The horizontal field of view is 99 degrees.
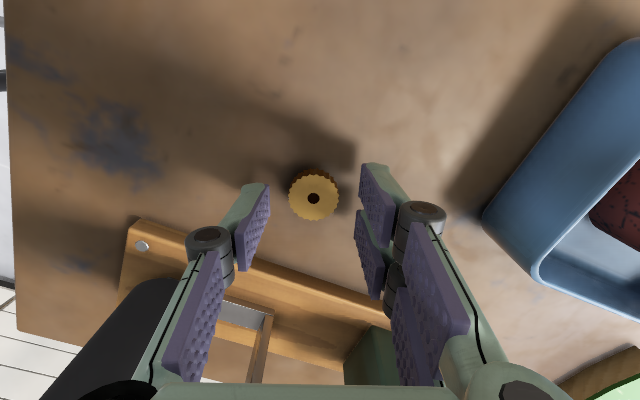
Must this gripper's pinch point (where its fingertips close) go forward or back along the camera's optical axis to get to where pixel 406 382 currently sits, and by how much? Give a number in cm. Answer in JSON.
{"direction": "back", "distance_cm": 5.4}

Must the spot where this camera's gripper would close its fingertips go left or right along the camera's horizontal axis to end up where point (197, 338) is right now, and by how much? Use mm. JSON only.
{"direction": "left", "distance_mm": 27}

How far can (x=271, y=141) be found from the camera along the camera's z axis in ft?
0.50

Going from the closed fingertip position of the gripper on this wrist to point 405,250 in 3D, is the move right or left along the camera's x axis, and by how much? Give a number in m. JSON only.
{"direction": "right", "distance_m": 0.031}

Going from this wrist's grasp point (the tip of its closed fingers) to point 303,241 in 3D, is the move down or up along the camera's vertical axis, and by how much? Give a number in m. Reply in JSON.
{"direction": "down", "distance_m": 0.019}

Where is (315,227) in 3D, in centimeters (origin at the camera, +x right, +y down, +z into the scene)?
(-0.3, 1.8, 17.5)

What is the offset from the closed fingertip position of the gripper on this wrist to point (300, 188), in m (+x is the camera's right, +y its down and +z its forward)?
(-0.007, -0.014, 0.017)

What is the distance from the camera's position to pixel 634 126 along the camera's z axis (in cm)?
10.8

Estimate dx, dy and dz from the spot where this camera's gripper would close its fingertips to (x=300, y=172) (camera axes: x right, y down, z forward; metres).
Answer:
(-0.008, -0.024, 0.029)

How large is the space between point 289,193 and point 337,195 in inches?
1.02

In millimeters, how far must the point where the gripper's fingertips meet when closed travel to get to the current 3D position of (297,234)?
51

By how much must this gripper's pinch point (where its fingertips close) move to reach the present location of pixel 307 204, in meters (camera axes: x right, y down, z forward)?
(-0.004, -0.006, 0.021)

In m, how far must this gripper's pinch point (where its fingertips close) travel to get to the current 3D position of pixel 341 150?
0.05

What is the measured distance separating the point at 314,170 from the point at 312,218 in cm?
2.7

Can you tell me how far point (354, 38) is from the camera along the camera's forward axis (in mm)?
131

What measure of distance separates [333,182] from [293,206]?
26 millimetres

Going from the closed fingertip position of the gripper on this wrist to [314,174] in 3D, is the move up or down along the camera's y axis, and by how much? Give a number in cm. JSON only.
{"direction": "up", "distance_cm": 2.2}

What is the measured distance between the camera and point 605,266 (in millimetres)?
184

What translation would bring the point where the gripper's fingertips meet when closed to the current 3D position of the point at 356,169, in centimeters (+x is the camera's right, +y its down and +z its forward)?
(2.4, -2.6, 2.9)

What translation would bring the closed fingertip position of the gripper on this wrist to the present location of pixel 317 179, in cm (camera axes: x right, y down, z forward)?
(0.2, -1.9, 1.5)
